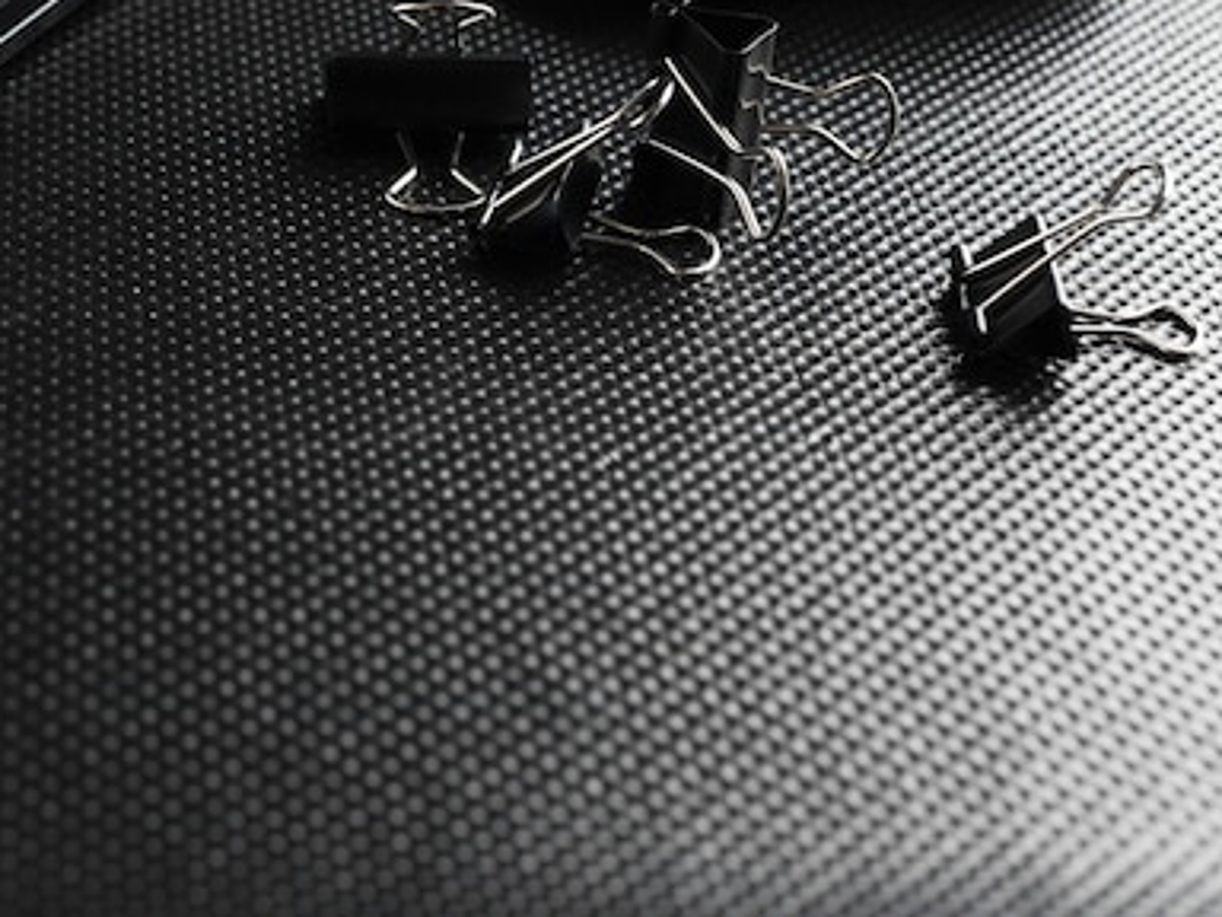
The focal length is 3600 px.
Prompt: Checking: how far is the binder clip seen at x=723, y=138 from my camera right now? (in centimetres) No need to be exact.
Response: 46 centimeters

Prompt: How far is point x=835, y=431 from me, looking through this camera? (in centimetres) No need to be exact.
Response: 44 centimeters

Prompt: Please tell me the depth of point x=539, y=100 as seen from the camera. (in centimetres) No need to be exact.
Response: 49 centimeters

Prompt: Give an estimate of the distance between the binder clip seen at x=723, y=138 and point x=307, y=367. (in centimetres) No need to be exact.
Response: 6 centimeters

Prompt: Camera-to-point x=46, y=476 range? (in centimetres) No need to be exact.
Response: 43 centimeters

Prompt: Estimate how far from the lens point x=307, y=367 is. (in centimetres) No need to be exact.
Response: 44 centimeters

